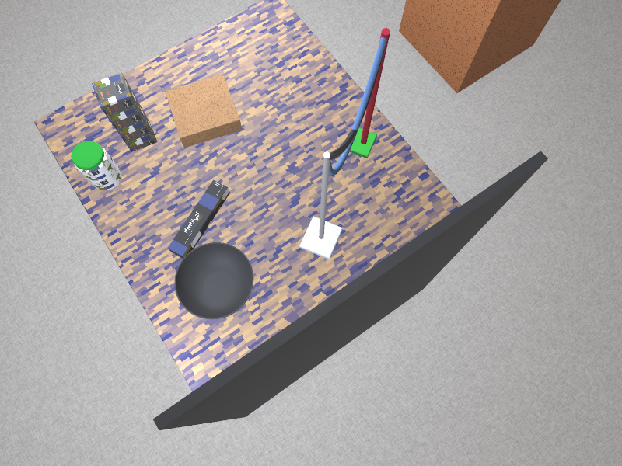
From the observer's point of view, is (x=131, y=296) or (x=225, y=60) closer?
(x=225, y=60)

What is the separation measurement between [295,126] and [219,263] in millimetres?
431

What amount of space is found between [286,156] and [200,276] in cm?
38.8

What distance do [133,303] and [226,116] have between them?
97.1 centimetres

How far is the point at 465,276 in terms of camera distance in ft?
6.442

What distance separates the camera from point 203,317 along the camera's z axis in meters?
1.112

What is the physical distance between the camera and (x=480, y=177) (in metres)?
2.107

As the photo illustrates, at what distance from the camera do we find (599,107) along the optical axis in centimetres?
222.2

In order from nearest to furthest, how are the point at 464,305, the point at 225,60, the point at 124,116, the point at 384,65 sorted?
the point at 124,116, the point at 225,60, the point at 464,305, the point at 384,65

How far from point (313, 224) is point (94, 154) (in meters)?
0.550

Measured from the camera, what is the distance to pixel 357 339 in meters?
1.881

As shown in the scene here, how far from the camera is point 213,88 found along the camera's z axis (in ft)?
4.361

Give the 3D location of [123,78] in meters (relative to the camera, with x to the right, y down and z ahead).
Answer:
(-0.435, -0.358, 1.150)

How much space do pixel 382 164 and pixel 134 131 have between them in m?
0.642

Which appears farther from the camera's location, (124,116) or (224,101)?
(224,101)

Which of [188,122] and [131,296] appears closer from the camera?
[188,122]

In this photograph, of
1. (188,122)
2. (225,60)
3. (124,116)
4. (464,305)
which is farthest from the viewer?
(464,305)

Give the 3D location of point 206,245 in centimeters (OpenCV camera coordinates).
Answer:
(-24.7, 3.0, 117.3)

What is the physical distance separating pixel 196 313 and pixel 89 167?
16.88 inches

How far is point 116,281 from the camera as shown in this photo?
1.953 m

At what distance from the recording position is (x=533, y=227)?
2.033 metres

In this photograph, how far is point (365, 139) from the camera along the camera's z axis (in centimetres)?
129.1

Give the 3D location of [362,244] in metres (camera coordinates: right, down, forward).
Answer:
(0.129, 0.028, 1.240)
